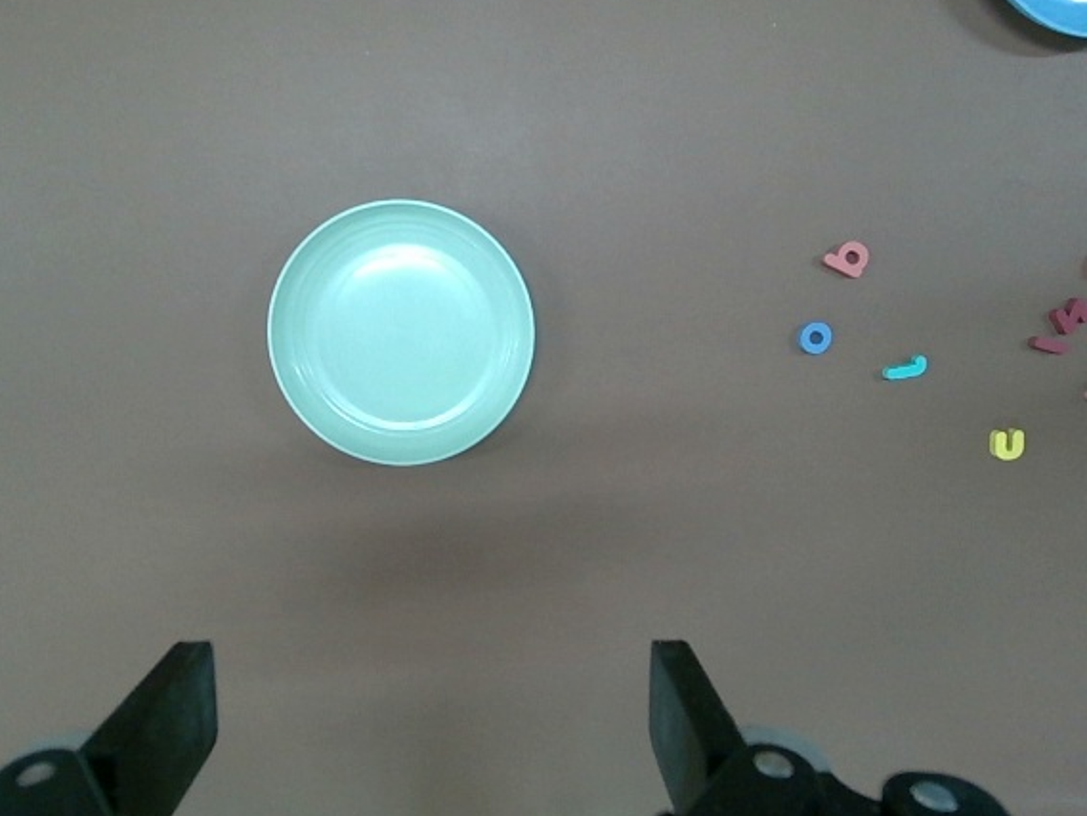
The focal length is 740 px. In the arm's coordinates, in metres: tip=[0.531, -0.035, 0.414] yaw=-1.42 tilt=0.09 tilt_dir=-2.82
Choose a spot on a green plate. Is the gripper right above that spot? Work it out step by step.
Green plate: at (402, 322)
Spot straight below the gripper: (460, 365)
Error right in the image ≈ -0.044 m
Error up in the image ≈ 0.035 m
Image right, in the arm's axes = (cos(yaw), sin(yaw)) = (cos(-1.42), sin(-1.42)) = (0.150, -0.989)
Image up, in the arm's axes = (-sin(yaw), cos(yaw)) = (0.989, 0.150)
Move = error right × image right + error up × image up = -0.044 × (0.150, -0.989) + 0.035 × (0.989, 0.150) = (0.028, 0.049) m
New position = tip + move = (0.531, -0.035) + (0.028, 0.049) = (0.559, 0.014) m
Distance to move = √(0.028² + 0.049²) = 0.056 m
Lined up (within 0.02 m)? 0.056 ≥ 0.02, so no
